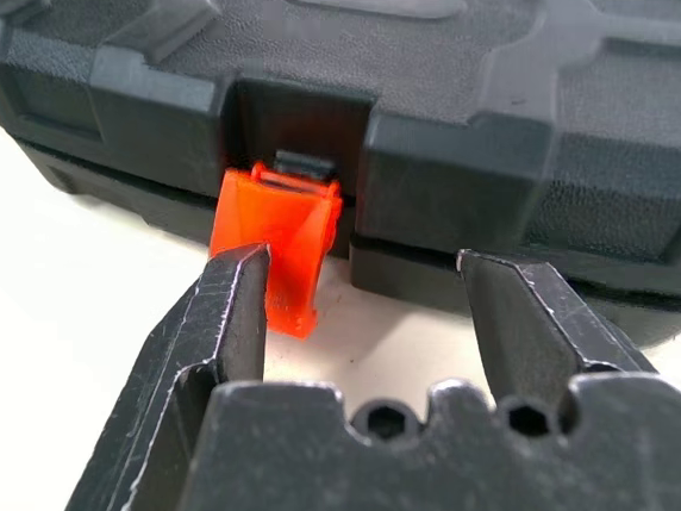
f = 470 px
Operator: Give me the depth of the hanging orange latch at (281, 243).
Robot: 11.3 cm
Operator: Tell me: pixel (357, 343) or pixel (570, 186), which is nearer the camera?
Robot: Pixel (570, 186)
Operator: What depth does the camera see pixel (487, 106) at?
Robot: 9.5 cm
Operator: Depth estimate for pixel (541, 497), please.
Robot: 4.7 cm
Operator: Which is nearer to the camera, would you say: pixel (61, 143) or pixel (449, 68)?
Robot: Pixel (449, 68)
